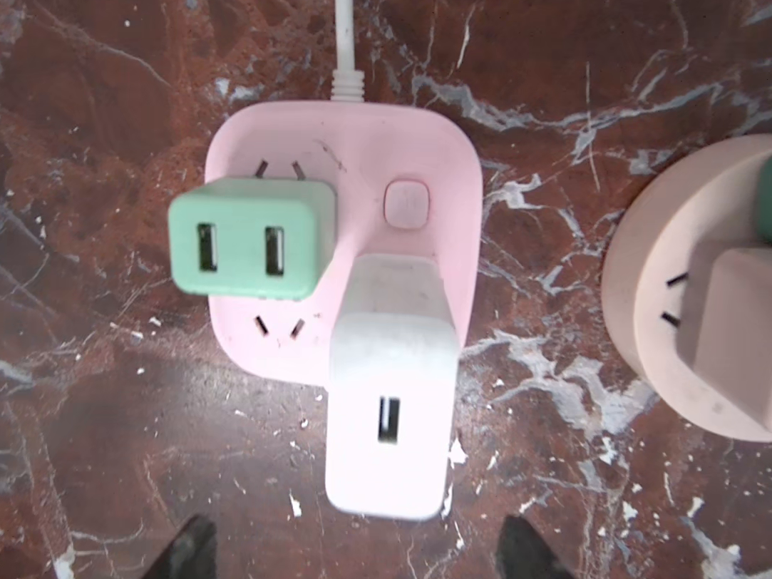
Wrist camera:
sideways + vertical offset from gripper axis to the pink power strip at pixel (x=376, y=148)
right: 0.010 meters / up: 0.047 meters

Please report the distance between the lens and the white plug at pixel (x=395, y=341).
0.118 meters

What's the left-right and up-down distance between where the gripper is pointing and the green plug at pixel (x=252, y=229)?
left: 0.024 meters / up: 0.038 meters

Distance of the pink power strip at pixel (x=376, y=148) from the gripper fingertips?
0.109 meters

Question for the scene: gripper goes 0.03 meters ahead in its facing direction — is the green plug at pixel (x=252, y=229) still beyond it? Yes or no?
yes

